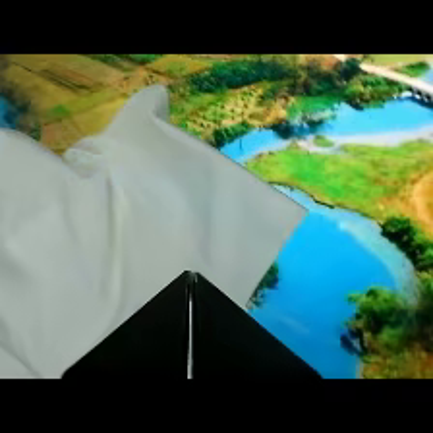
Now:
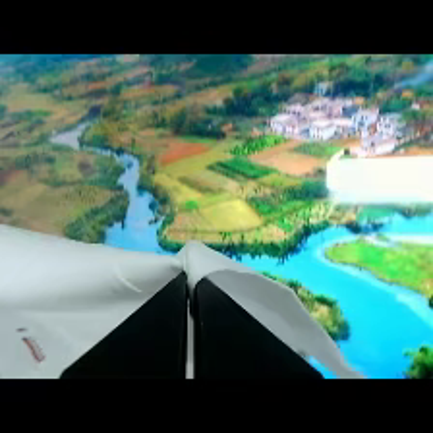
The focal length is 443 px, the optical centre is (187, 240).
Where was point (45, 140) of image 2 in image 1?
out of view
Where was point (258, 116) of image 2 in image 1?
out of view
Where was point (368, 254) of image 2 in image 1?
[302, 166]
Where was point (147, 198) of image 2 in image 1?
[2, 105]
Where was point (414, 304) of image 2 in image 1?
[363, 233]
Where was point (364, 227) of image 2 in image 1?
[297, 127]
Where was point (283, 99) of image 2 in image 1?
out of view
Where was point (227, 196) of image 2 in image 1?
[108, 94]
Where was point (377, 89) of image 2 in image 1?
out of view
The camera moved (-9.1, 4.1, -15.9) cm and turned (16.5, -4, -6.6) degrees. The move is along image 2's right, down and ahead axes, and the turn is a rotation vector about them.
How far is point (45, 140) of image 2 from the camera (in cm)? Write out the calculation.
In image 1: out of view, so can't triangulate
Depth ≈ 76.2 cm
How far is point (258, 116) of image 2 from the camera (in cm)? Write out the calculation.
In image 1: out of view, so can't triangulate
Depth ≈ 62.5 cm
